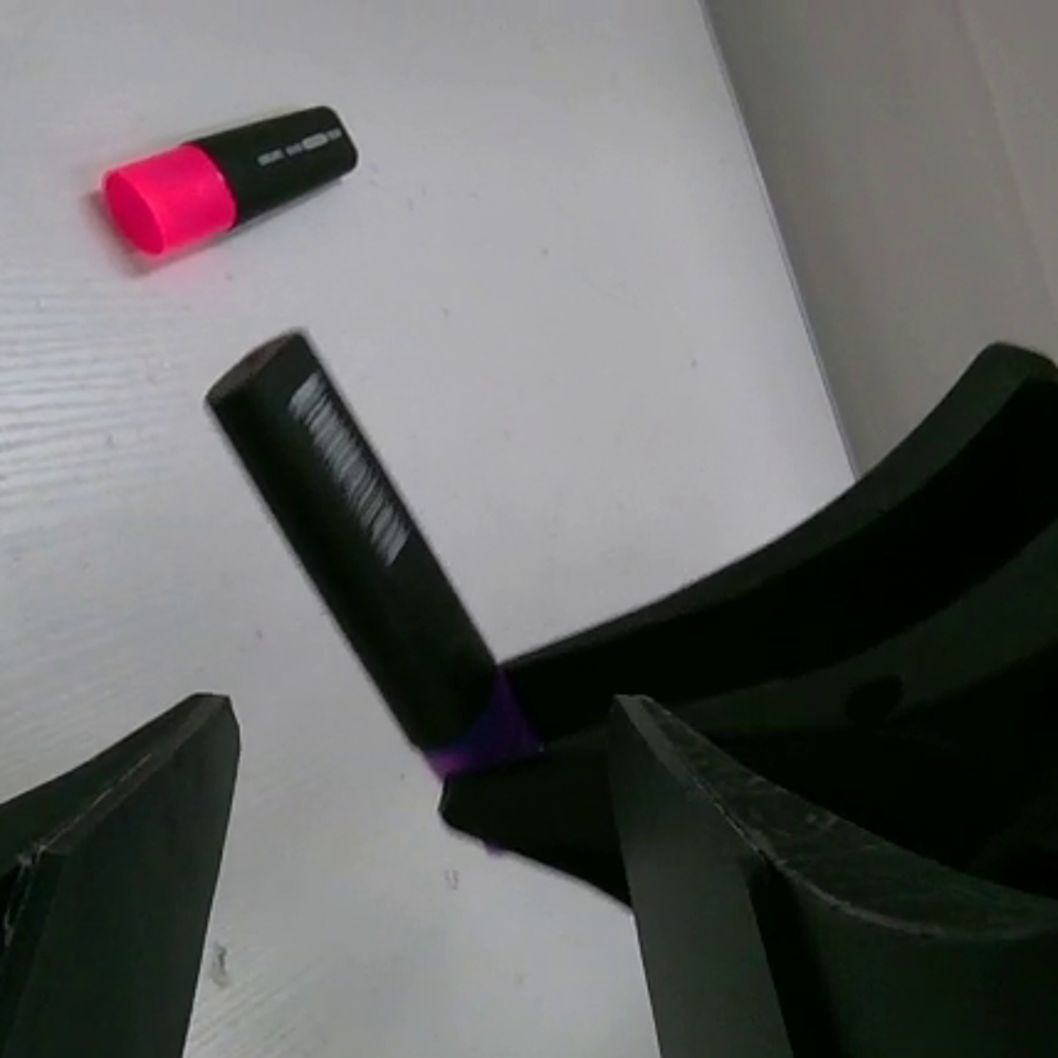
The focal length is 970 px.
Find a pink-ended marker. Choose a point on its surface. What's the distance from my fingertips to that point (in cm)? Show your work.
Where the fingertips would meet: at (418, 713), depth ~ 14.9 cm
Pink-ended marker: at (171, 198), depth ~ 27.3 cm
Ahead = object depth - fingertip depth = 27.3 - 14.9 = 12.4 cm
Right of the fingertips ~ -7.5 cm
Down from the fingertips ~ -13.2 cm
Distance = sqrt(ahead**2 + right**2 + down**2) = sqrt(12.4**2 + (-7.5)**2 + (-13.2)**2) = 19.6 cm
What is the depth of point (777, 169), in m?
0.71
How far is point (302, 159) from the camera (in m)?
0.32
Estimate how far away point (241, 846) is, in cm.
26.6
